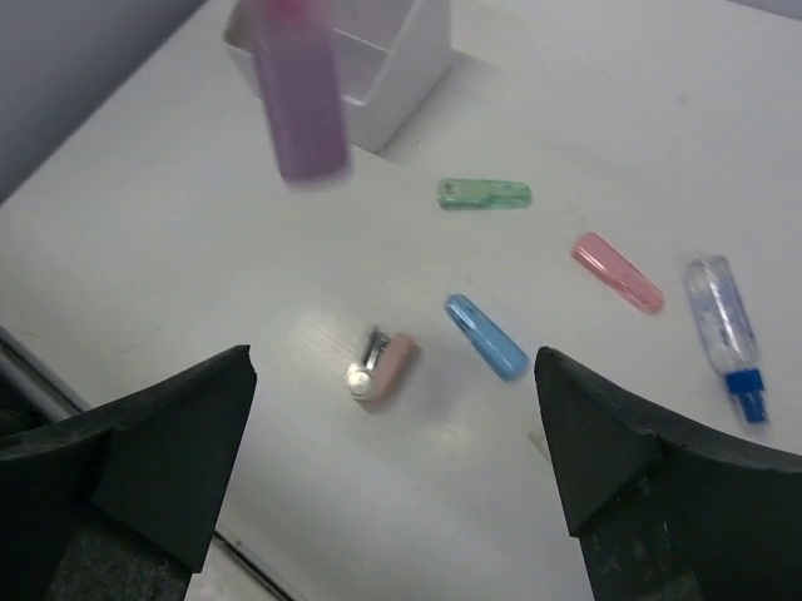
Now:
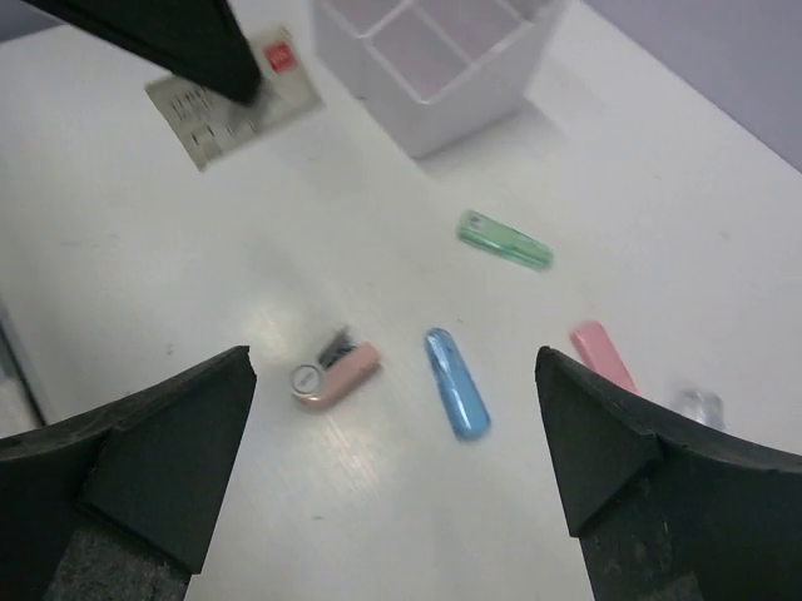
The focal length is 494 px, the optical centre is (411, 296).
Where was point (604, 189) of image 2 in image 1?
[557, 106]
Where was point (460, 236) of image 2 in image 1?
[442, 205]
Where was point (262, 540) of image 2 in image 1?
[376, 524]
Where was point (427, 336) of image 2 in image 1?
[447, 304]
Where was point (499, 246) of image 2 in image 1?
[479, 201]
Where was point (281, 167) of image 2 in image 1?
[266, 209]
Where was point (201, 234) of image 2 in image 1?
[225, 296]
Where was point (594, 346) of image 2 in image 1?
[596, 254]
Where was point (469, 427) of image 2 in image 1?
[511, 368]
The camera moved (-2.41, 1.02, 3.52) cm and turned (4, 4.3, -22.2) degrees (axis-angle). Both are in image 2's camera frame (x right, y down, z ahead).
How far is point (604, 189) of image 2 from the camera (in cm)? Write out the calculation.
In image 1: (557, 106)
Lens distortion: small
Corrected for the turn = (557, 106) rotated by (-4, -4.3, 22.2) degrees = (567, 206)
Parallax in x = 567 − 604 = -37 px
Pixels from centre = 567 − 411 = 156 px
Depth = (focal length × move right − pixels from centre × move ahead) ÷ parallax = (494 × (-2.41) − 156 × 3.52) ÷ (-37) = (-1190.54 − 549.12) ÷ (-37) = -1739.66 ÷ (-37) = 47.0 cm
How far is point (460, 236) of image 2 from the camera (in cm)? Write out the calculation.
In image 1: (442, 205)
Lens distortion: small
Corrected for the turn = (442, 205) rotated by (-4, -4.3, 22.2) degrees = (431, 251)
Parallax in x = 431 − 460 = -29 px
Pixels from centre = 431 − 411 = 20 px
Depth = (focal length × move right − pixels from centre × move ahead) ÷ parallax = (494 × (-2.41) − 20 × 3.52) ÷ (-29) = (-1190.54 − 70.4) ÷ (-29) = -1260.94 ÷ (-29) = 43.5 cm
